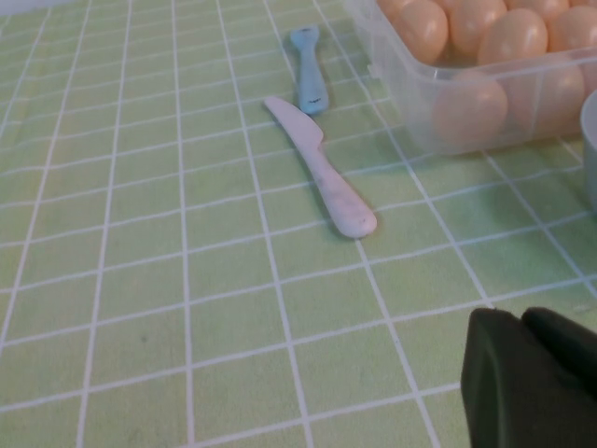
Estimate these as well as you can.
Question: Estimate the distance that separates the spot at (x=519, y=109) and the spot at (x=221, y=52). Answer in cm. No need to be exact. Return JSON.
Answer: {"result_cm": 30}

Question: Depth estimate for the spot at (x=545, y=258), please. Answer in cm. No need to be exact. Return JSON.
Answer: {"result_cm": 29}

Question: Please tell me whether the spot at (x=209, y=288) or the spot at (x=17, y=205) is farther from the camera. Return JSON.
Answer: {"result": "spot at (x=17, y=205)"}

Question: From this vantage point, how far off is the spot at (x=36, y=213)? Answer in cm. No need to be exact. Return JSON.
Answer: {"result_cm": 39}

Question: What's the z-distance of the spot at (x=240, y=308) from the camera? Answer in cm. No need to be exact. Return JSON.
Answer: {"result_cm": 29}

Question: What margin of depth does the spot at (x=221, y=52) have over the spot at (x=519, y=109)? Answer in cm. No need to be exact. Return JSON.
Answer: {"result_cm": 21}

